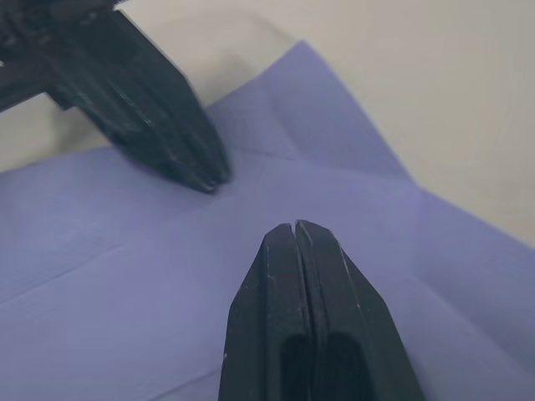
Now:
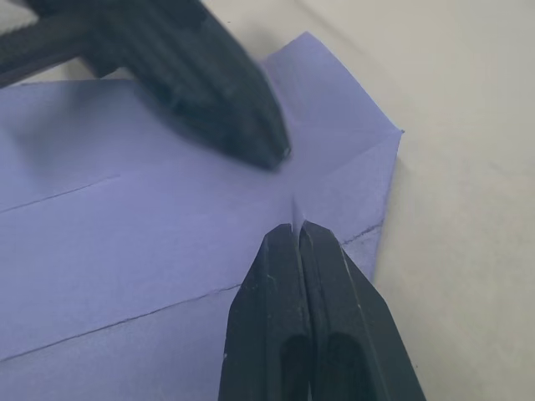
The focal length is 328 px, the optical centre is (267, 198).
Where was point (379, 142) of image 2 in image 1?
[358, 142]
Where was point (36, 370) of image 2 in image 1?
out of view
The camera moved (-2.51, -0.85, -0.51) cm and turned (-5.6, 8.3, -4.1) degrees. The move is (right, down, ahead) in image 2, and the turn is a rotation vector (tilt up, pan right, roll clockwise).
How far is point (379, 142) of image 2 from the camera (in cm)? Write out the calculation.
Same point in image 1: (358, 142)
Lens distortion: small
With the camera's turn undone = (358, 142) rotated by (5.6, -8.3, 4.1) degrees = (315, 116)
Disparity in x = 315 - 379 = -64 px
Pixels from centre = 315 - 267 = 48 px
Depth = (focal length * move right - pixels from centre * move ahead) / disparity = (328 * (-2.51) - 48 * (-0.51)) / (-64) = (-823.28 - (-24.48)) / (-64) = -798.8 / (-64) = 12.5 cm
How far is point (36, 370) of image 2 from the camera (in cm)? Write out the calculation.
Same point in image 1: out of view, so can't triangulate
Estimated depth ≈ 8.0 cm
